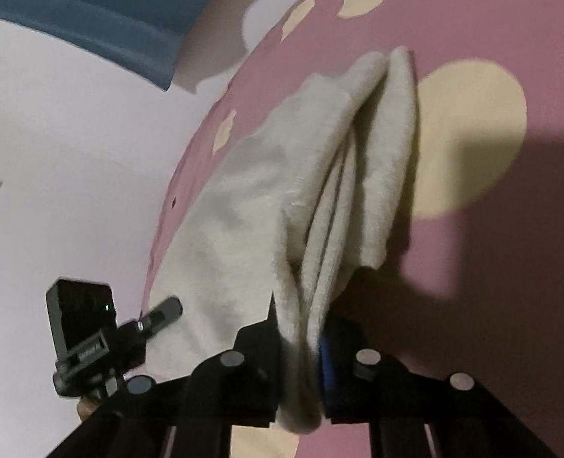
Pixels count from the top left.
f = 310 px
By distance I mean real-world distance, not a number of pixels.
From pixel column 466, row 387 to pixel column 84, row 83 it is 45.4 inches.
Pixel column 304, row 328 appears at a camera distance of 4.2 inches.
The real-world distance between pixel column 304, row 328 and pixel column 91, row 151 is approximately 51.4 inches.
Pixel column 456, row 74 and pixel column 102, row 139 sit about 50.6 inches from each other.
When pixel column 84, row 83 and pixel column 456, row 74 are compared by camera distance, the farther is pixel column 84, row 83.
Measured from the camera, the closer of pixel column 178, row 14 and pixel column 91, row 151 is pixel column 178, row 14.
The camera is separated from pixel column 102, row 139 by 41.6 inches.
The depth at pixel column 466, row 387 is 2.4 inches.
